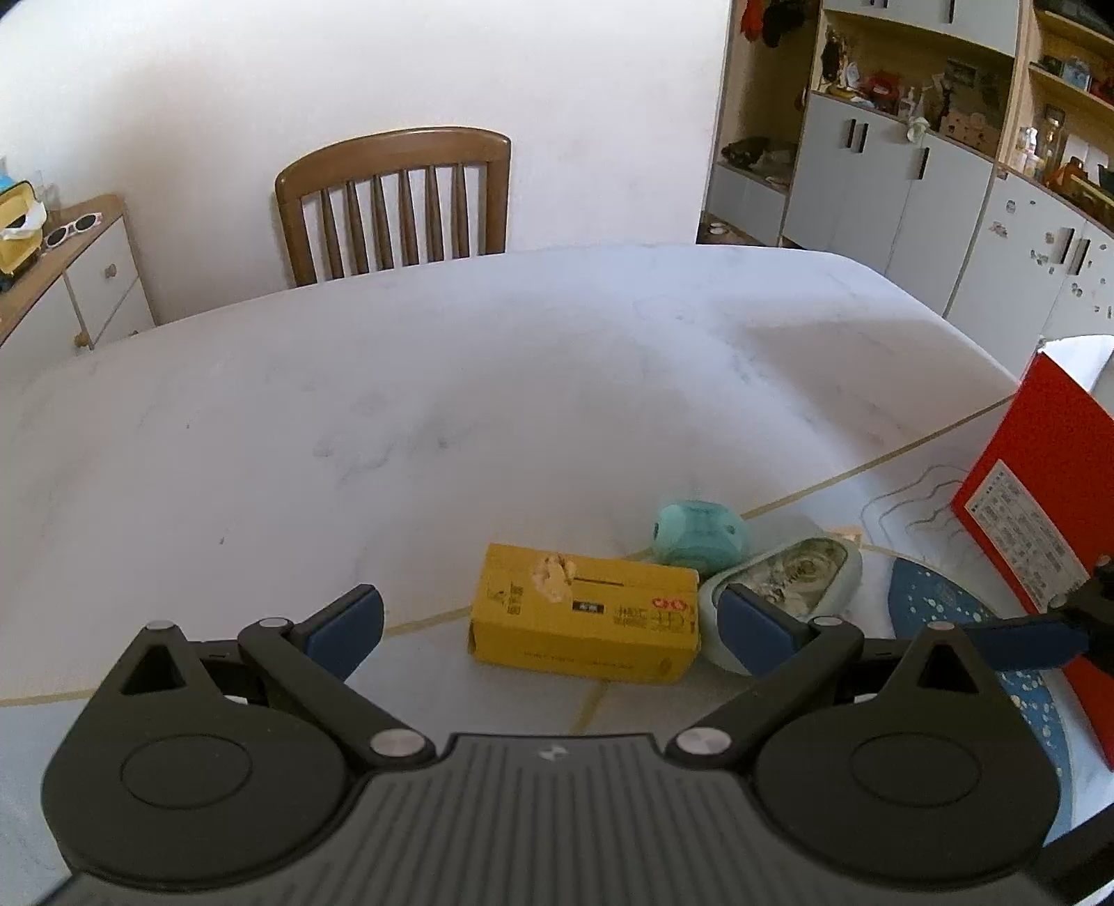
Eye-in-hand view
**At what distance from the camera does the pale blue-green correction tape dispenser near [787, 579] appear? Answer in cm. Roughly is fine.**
18 cm

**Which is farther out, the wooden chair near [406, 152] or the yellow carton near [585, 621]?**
The wooden chair

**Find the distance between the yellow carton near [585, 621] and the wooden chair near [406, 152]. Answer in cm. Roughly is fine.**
96 cm

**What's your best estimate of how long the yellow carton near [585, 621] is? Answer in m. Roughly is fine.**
0.07 m

